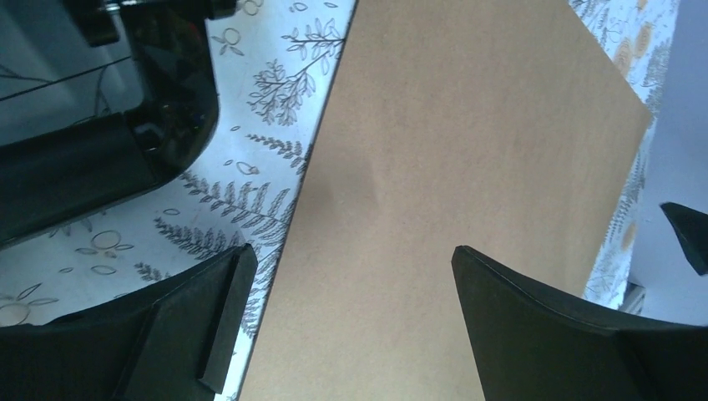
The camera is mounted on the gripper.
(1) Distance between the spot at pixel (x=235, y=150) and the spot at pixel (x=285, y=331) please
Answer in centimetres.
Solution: Close to 9.1 centimetres.
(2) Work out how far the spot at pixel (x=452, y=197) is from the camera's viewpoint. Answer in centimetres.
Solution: I'd say 22.0 centimetres.
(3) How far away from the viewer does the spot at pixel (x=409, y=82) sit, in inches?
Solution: Roughly 7.0 inches from the viewpoint.
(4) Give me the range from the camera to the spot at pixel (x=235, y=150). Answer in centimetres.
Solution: 13.9 centimetres or so.
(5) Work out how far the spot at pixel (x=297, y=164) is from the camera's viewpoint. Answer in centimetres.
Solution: I'd estimate 15.6 centimetres.
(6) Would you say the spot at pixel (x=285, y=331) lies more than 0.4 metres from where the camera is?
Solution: no
